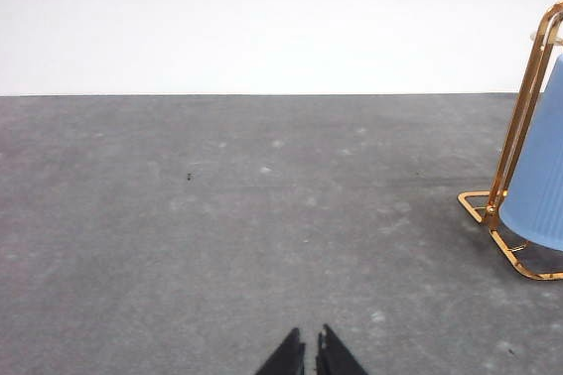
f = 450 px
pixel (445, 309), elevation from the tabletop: 0 mm.
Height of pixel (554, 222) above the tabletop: 55 mm.
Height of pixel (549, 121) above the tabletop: 113 mm.
